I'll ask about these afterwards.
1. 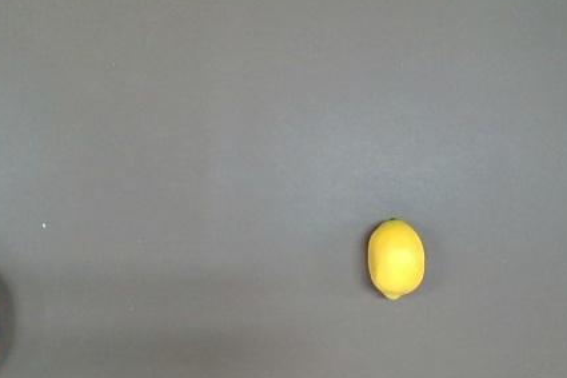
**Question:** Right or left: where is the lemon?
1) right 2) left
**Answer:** 1

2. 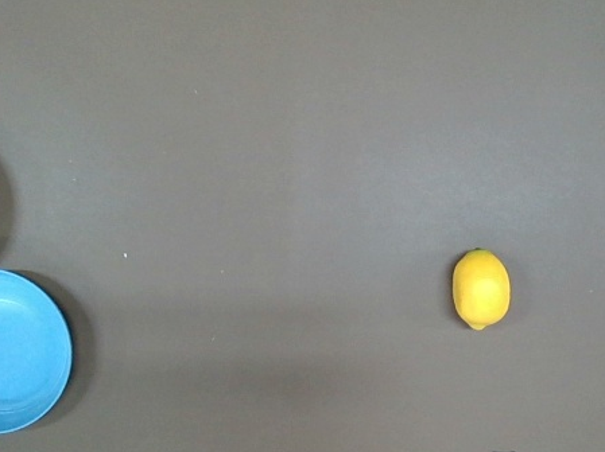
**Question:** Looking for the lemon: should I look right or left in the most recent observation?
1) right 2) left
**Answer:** 1

